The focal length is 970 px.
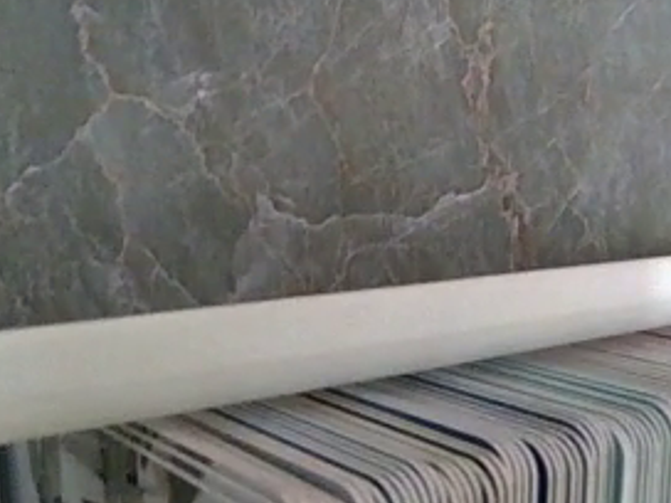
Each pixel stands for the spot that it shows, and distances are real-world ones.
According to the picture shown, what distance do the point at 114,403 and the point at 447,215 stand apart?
0.08 m

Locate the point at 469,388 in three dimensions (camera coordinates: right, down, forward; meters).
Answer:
(0.013, 0.013, 0.090)

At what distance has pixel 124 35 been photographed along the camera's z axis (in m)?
0.11

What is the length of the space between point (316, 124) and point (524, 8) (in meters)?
0.04

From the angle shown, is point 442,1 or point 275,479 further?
point 442,1

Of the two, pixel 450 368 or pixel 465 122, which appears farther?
pixel 465 122

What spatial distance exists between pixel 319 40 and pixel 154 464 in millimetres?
67

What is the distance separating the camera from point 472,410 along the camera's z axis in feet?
0.28

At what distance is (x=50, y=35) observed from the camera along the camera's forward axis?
0.350 feet

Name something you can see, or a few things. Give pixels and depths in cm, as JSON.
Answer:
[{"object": "white tray", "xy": [188, 361], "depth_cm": 7.4}]

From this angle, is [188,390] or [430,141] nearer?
[188,390]

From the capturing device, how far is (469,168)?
0.469 ft

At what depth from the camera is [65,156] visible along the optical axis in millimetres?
109

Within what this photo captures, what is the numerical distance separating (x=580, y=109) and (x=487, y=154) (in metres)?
0.02

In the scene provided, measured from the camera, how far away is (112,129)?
11.2cm

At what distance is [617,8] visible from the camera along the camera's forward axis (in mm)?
155

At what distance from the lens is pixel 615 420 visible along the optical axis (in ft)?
0.27

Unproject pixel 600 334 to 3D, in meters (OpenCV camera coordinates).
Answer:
(0.029, 0.009, 0.102)
